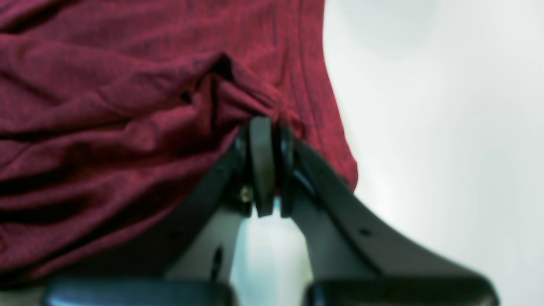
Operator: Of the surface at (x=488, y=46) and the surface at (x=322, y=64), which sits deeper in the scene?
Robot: the surface at (x=488, y=46)
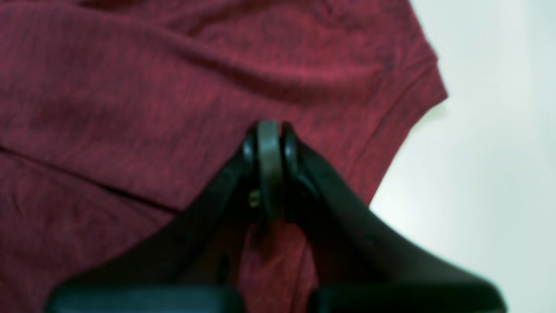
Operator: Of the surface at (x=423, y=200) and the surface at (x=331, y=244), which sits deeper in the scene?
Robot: the surface at (x=423, y=200)
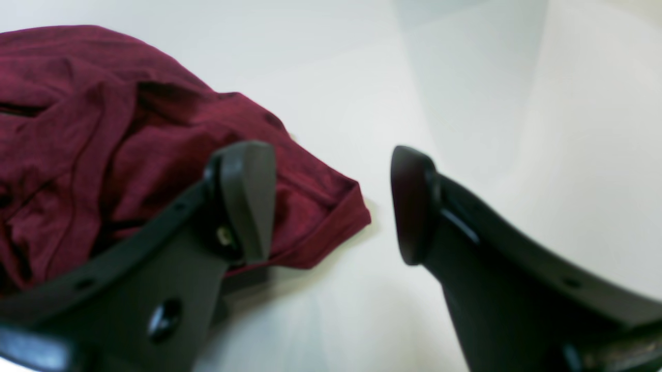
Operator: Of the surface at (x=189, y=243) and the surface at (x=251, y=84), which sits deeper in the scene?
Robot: the surface at (x=251, y=84)
